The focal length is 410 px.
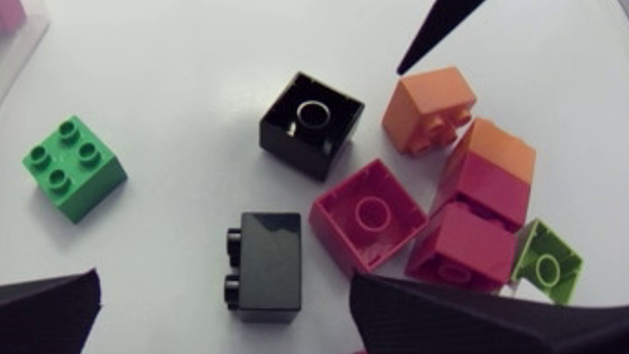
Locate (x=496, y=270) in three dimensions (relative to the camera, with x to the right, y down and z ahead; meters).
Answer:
(0.065, 0.032, 0.133)

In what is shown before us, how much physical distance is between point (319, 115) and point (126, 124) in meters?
0.09

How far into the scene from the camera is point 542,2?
270 mm

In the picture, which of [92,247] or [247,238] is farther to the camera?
[92,247]

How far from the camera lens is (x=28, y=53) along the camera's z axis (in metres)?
0.19

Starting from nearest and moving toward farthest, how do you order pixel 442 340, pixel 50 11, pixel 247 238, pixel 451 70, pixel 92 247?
pixel 442 340 < pixel 247 238 < pixel 92 247 < pixel 451 70 < pixel 50 11

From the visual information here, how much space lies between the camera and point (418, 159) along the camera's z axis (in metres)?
0.19

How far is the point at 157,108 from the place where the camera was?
181 millimetres

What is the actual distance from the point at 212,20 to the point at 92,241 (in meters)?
0.13

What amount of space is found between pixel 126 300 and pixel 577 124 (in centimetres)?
25.5

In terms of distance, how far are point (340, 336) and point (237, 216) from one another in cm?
6.2

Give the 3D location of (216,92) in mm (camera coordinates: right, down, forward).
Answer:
(-46, -40, 189)

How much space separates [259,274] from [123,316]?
0.06 m

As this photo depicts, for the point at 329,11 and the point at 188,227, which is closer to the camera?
the point at 188,227

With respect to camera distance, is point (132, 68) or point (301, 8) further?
point (301, 8)

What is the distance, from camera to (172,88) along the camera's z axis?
0.19 metres

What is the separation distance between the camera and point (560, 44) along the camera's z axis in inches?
9.75

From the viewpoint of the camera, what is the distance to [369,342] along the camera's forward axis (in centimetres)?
10.1

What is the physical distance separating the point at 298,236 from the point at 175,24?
0.15m

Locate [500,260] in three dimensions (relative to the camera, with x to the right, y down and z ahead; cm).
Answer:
(6.7, 2.9, 13.5)

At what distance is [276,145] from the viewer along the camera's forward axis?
0.539 ft

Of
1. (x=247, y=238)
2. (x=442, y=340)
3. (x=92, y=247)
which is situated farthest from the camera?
(x=92, y=247)

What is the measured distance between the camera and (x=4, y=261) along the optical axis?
0.14 meters
